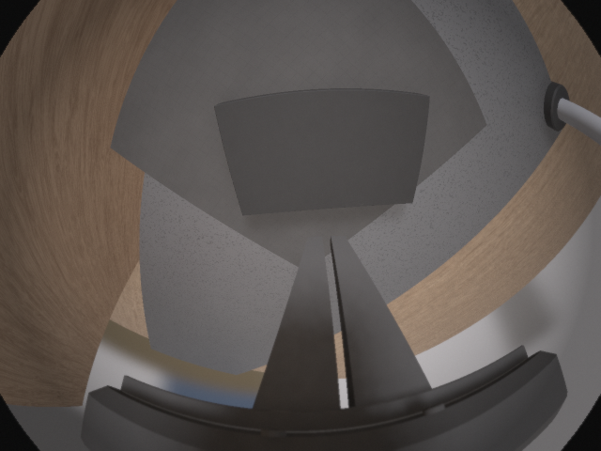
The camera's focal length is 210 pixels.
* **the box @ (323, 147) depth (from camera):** 20.7cm.
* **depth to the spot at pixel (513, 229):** 128.8cm.
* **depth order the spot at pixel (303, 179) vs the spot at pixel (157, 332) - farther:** The spot at pixel (157, 332).
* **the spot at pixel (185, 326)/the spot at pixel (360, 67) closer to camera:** The spot at pixel (360, 67).
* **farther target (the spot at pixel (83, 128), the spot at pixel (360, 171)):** The spot at pixel (83, 128).
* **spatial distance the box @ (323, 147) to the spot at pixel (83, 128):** 57.5cm.
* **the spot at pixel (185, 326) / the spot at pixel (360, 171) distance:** 67.2cm.
